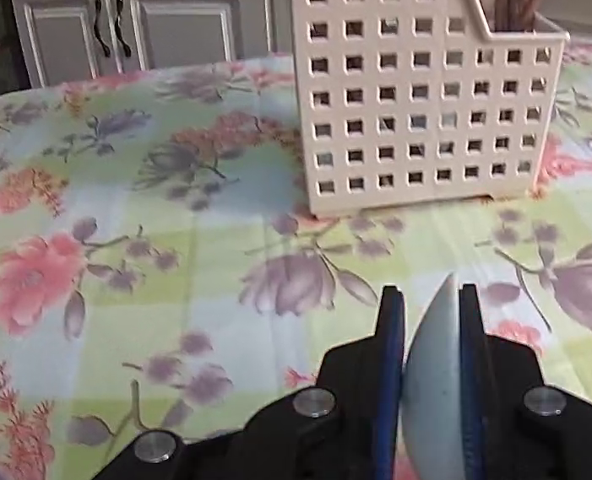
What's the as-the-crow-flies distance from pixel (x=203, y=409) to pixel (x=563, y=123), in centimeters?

34.1 cm

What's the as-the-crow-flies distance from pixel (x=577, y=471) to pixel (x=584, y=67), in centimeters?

52.2 cm

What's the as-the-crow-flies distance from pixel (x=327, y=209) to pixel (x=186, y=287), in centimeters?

9.2 cm

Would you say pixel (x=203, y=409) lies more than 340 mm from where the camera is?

No

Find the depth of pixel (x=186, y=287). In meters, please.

0.274 m

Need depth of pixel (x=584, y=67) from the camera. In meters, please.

0.460 m

